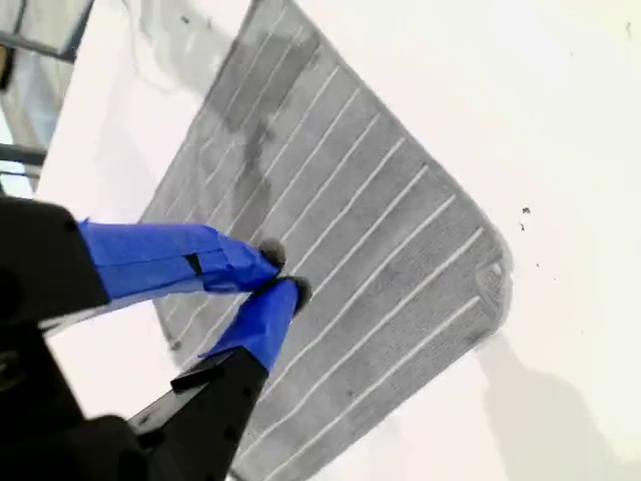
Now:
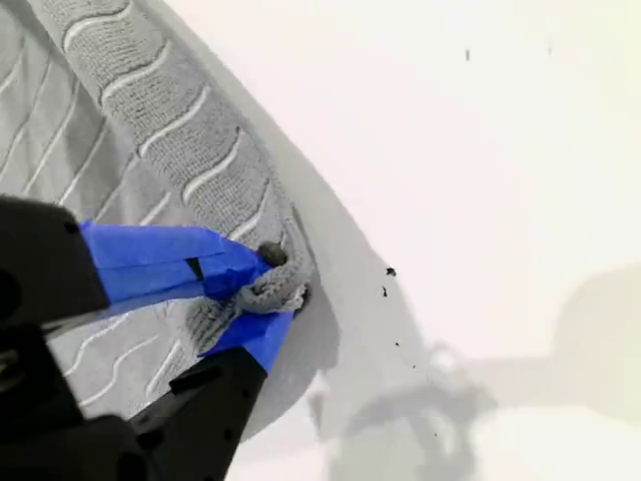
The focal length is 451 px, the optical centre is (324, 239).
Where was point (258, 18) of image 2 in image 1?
[424, 68]
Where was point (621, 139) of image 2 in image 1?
out of view
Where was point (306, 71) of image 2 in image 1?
[463, 97]
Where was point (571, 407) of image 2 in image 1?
out of view
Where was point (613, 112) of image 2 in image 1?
out of view
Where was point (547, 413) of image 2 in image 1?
out of view
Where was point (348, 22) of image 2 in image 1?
[495, 59]
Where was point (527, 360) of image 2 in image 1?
out of view
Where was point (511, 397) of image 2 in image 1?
out of view
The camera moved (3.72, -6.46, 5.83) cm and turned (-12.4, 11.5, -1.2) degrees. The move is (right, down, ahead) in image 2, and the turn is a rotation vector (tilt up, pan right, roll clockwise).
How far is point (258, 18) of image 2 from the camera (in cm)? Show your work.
Same point in image 1: (424, 68)
Lens distortion: small
With the camera's turn undone = (424, 68) rotated by (12.4, -11.5, 1.2) degrees = (342, -48)
Shift in x = 342 − 258 = 84 px
Pixels from centre = 342 − 324 = 18 px
Depth = (focal length × move right − pixels from centre × move ahead) ÷ shift = (451 × 3.72 − 18 × 5.83) ÷ 84 = (1677.72 − 104.94) ÷ 84 = 1572.78 ÷ 84 = 18.7 cm
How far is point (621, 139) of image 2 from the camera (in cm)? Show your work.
Same point in image 1: out of view, so can't triangulate
Estimated depth ≈ 13.6 cm
